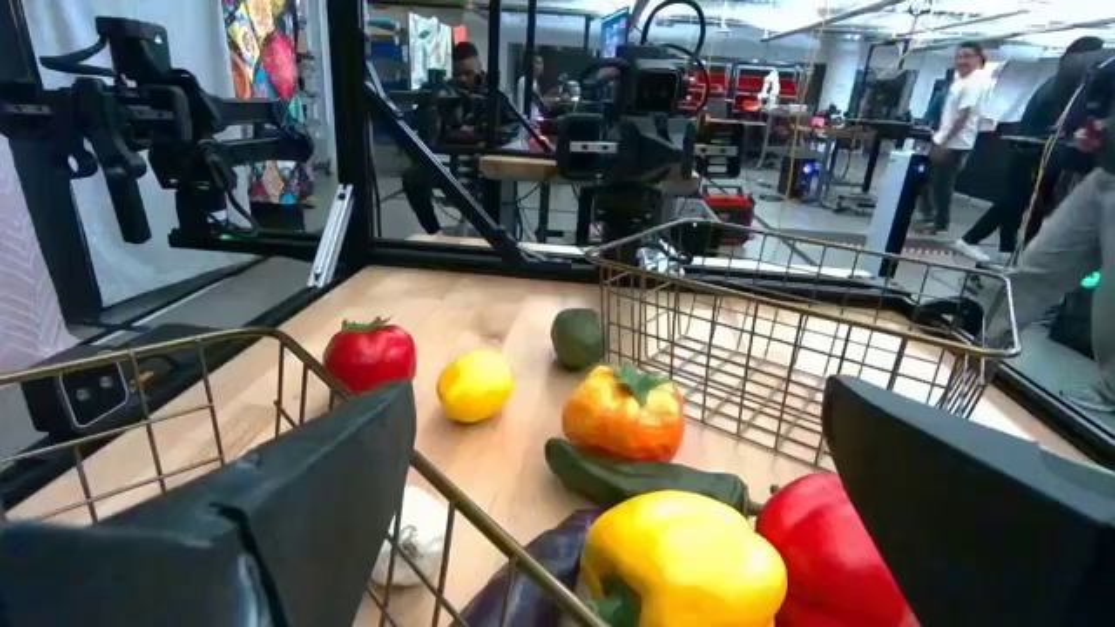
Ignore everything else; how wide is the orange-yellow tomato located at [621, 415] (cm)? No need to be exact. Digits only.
8

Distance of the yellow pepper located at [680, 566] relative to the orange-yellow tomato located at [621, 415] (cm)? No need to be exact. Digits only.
15

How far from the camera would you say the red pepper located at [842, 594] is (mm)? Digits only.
244

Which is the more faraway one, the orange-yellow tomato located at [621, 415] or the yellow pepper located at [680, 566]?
orange-yellow tomato

